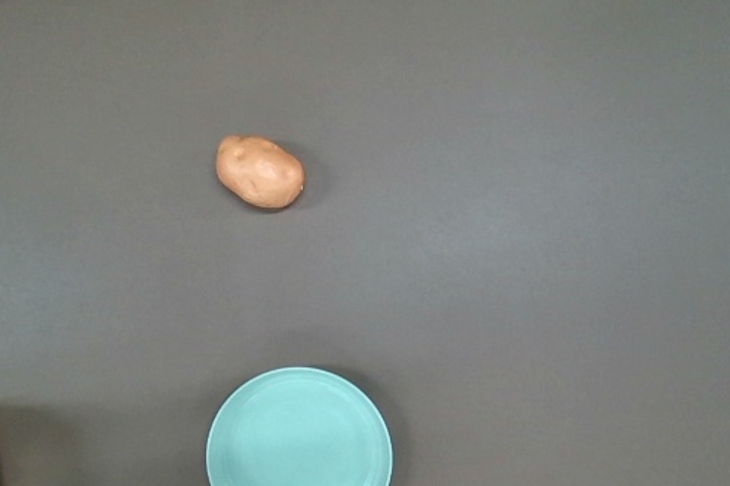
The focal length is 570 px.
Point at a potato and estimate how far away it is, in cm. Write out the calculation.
Pixel: (261, 172)
Edges: (219, 144), (296, 197)
Size in the image = √((296 - 219)² + (197 - 144)²) = 93 px
True size ≈ 9.2 cm
Depth = focal length × true size / size in the image = 570 × 9.2 / 93 = 56.4 cm
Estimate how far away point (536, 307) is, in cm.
62.6
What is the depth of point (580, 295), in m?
0.626
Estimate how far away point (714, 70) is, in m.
0.613
